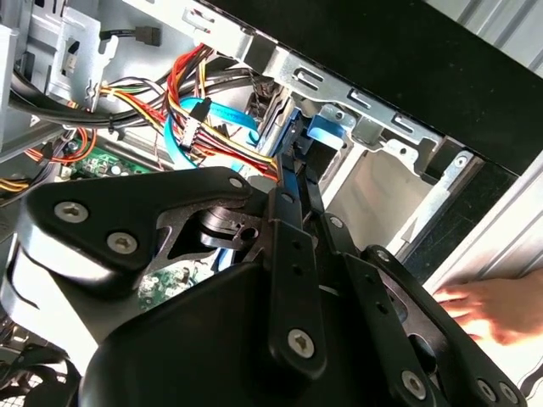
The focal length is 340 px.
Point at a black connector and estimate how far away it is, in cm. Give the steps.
Position in the image: (149, 36)
Edge pixels: (134, 36), (161, 36)
Apparent size = 161 - 134 = 27 px
Actual size: about 2.1 cm
Depth = focal length * actual size / apparent size = 340 * 2.1 / 27 = 26.4 cm
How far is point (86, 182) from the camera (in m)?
0.08
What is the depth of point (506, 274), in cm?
38.9
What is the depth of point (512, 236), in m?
0.37
